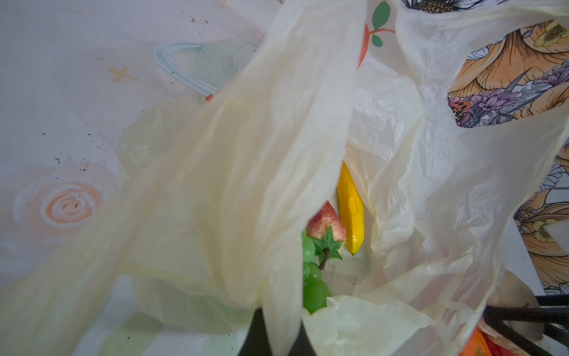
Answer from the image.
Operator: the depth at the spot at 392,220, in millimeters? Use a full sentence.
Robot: The spot at 392,220 sits 238 millimeters from the camera.
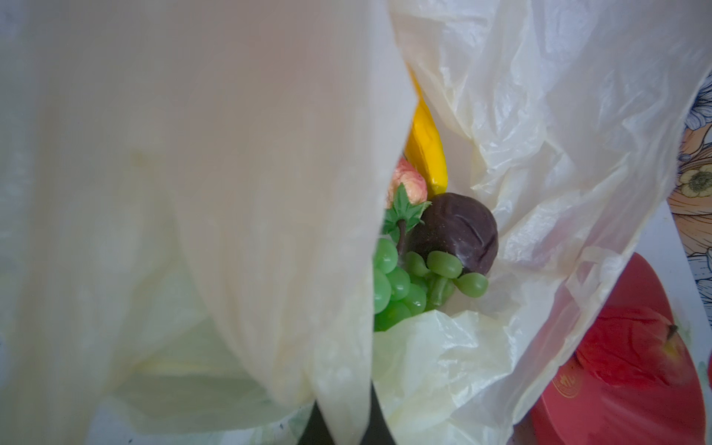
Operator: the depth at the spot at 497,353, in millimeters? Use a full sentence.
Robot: The spot at 497,353 sits 118 millimeters from the camera.
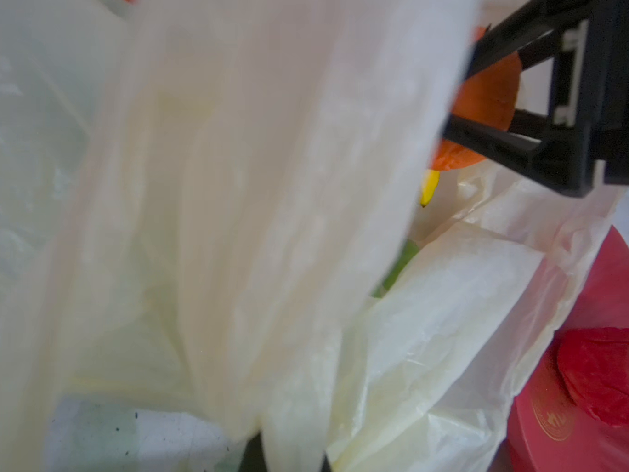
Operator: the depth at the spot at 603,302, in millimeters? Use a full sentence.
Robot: The spot at 603,302 sits 304 millimeters from the camera.
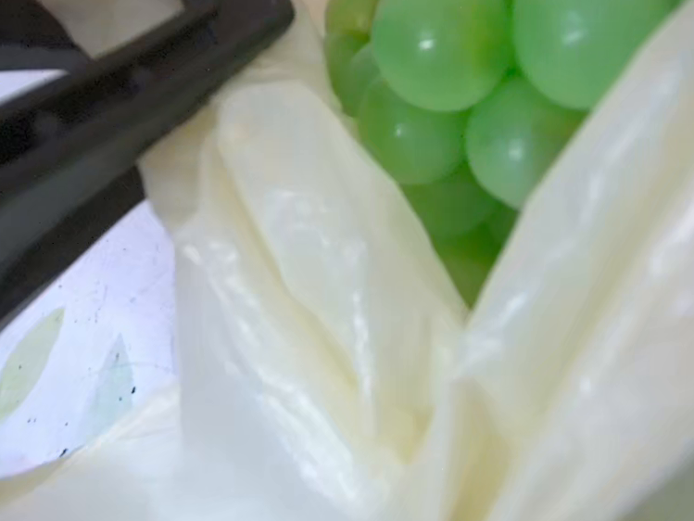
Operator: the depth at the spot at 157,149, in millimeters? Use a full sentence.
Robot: The spot at 157,149 sits 100 millimeters from the camera.
